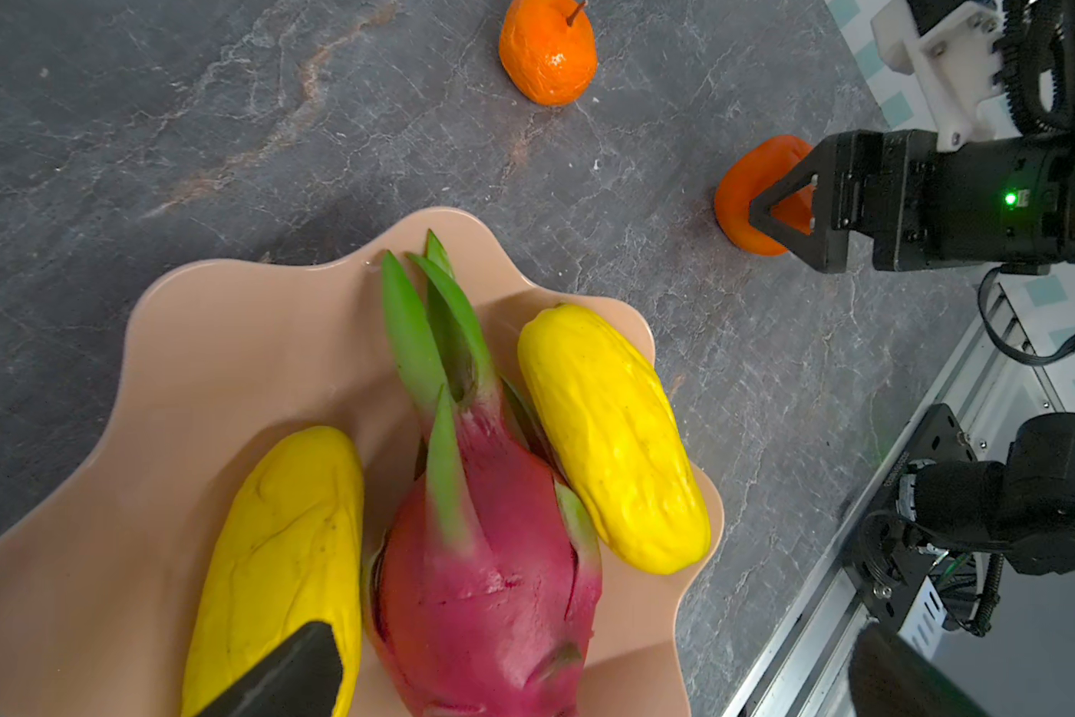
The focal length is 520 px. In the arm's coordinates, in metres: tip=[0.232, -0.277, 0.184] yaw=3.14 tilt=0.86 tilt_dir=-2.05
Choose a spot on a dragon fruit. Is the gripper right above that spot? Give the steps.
Dragon fruit: pixel (483, 579)
Spot straight below the gripper: (456, 597)
Error right in the image: about 0.008 m
Error up in the image: about 0.005 m
Image right, in the arm's axes = (cos(yaw), sin(yaw)) = (cos(3.14), sin(3.14)) = (-1.000, 0.002)
Image up, in the arm's axes = (-sin(yaw), cos(yaw)) = (-0.002, -1.000)
Move = error right * image right + error up * image up = 0.008 * (-1.000, 0.002) + 0.005 * (-0.002, -1.000) = (-0.008, -0.005) m
Goal = tip + move = (0.232, -0.277) + (-0.008, -0.005) = (0.224, -0.282) m
Distance to move = sqrt((-0.008)^2 + (-0.005)^2) = 0.009 m
Lined up (within 0.02 m)? 0.009 < 0.02, so yes
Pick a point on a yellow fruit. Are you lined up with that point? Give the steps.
Yellow fruit: pixel (280, 554)
Spot straight below the gripper: (456, 597)
Error right in the image: about -0.053 m
Error up in the image: about 0.013 m
Image right, in the arm's axes = (cos(yaw), sin(yaw)) = (cos(3.14), sin(3.14)) = (-1.000, 0.002)
Image up, in the arm's axes = (-sin(yaw), cos(yaw)) = (-0.002, -1.000)
Move = error right * image right + error up * image up = -0.053 * (-1.000, 0.002) + 0.013 * (-0.002, -1.000) = (0.053, -0.013) m
Goal = tip + move = (0.232, -0.277) + (0.053, -0.013) = (0.285, -0.290) m
Distance to move = sqrt(0.053^2 + (-0.013)^2) = 0.055 m
Lined up (within 0.02 m)? 0.055 >= 0.02, so no
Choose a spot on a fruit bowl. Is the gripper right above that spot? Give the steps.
Fruit bowl: pixel (165, 394)
Spot straight below the gripper: (456, 597)
Error right in the image: about -0.093 m
Error up in the image: about 0.062 m
Image right, in the arm's axes = (cos(yaw), sin(yaw)) = (cos(3.14), sin(3.14)) = (-1.000, 0.002)
Image up, in the arm's axes = (-sin(yaw), cos(yaw)) = (-0.002, -1.000)
Move = error right * image right + error up * image up = -0.093 * (-1.000, 0.002) + 0.062 * (-0.002, -1.000) = (0.093, -0.062) m
Goal = tip + move = (0.232, -0.277) + (0.093, -0.062) = (0.325, -0.339) m
Distance to move = sqrt(0.093^2 + (-0.062)^2) = 0.112 m
Lined up (within 0.02 m)? 0.112 >= 0.02, so no
